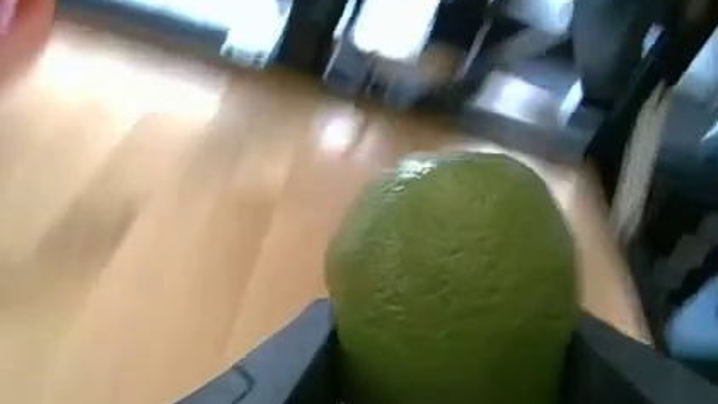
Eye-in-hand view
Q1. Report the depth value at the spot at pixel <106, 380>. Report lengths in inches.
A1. 12.5

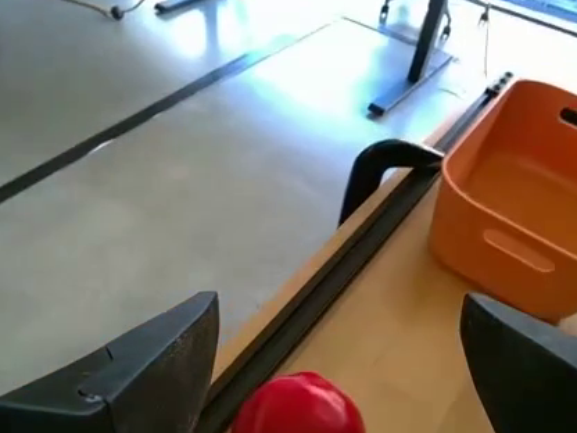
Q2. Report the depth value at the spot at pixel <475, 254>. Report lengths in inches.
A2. 12.3

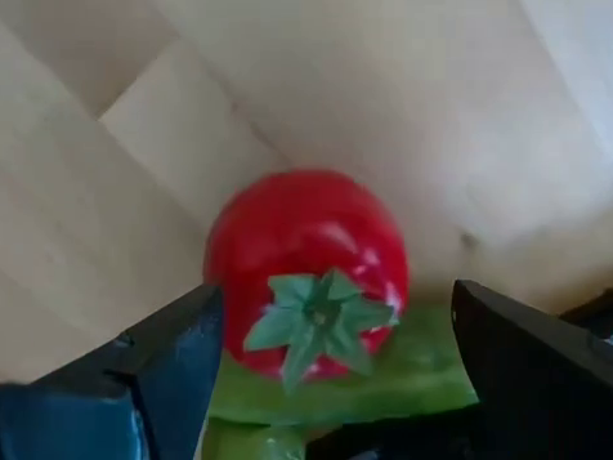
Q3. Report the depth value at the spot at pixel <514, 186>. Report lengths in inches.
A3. 6.1

